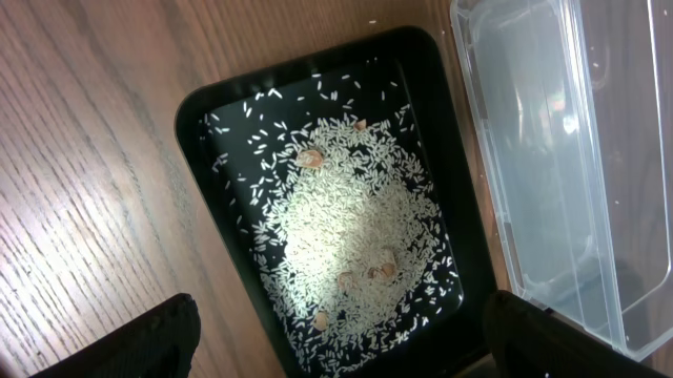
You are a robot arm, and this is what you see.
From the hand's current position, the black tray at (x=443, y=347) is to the right.
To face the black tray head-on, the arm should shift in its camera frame down.
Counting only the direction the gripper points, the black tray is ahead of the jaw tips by 15.4 cm.
